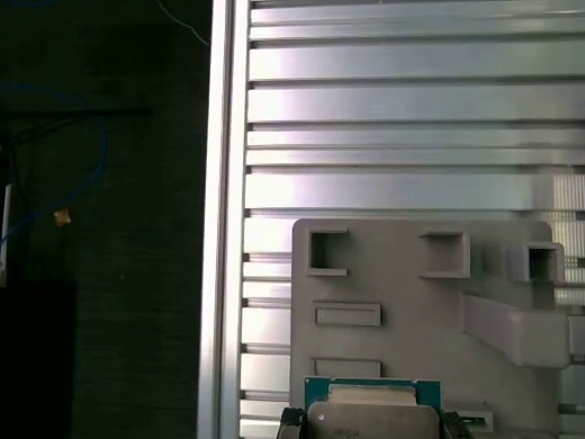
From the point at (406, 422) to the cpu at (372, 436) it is 1.3 centimeters.
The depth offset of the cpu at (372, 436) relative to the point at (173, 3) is -125.4 centimeters.
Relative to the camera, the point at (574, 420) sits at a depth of 36.6 centimeters.
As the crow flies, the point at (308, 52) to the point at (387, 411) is 33.4 centimeters.
